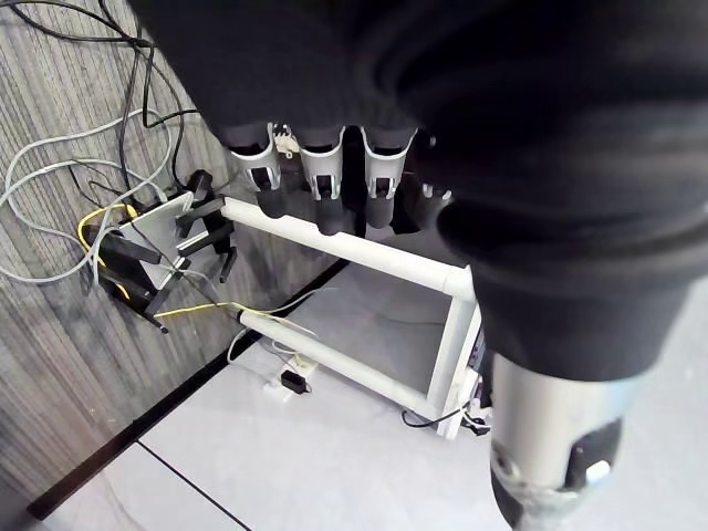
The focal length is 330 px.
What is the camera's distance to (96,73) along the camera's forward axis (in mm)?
545

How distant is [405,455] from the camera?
2.609ft

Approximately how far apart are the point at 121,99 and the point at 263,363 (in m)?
0.71

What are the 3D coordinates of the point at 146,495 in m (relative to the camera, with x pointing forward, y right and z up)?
(0.688, -0.455, -0.452)

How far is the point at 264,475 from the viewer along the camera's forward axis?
0.74 metres

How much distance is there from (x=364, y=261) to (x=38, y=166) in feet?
1.86

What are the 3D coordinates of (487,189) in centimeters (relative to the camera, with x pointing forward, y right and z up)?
(7.0, 2.6, 1.8)

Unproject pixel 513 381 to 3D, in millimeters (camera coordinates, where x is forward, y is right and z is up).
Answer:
(105, 47, -33)

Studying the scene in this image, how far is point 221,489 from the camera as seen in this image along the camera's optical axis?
0.71 meters

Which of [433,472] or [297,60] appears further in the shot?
[433,472]

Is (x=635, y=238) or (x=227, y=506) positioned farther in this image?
(x=227, y=506)

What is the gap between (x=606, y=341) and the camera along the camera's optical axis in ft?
0.27

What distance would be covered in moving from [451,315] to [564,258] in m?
0.63

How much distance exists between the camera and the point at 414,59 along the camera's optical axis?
6.4 centimetres

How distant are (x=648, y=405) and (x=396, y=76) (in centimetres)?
122.0

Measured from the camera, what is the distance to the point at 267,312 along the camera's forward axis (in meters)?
1.11

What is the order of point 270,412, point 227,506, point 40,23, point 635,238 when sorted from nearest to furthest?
1. point 635,238
2. point 40,23
3. point 227,506
4. point 270,412

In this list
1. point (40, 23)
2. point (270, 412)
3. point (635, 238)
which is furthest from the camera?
point (270, 412)

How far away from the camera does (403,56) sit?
0.211 feet

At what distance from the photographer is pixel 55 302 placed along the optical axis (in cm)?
59.4

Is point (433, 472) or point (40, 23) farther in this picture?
point (433, 472)

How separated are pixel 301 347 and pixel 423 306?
496 millimetres
